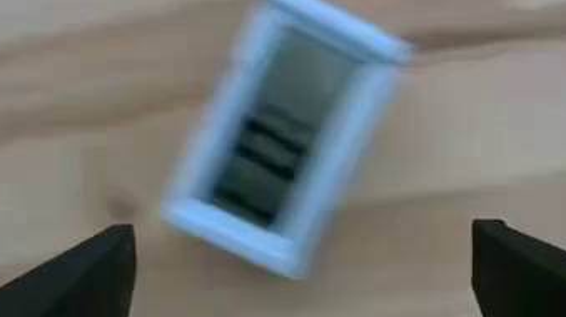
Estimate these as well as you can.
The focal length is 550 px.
Input: Measured side to side, is the small clock at (x=306, y=89) larger than 2 cm? Return a boolean.
Output: true
Input: Need to know how long the small clock at (x=306, y=89) is before moving on. (Unit: centimetres) No need to be exact. Reply in plain English.
Output: Maybe 7 cm.
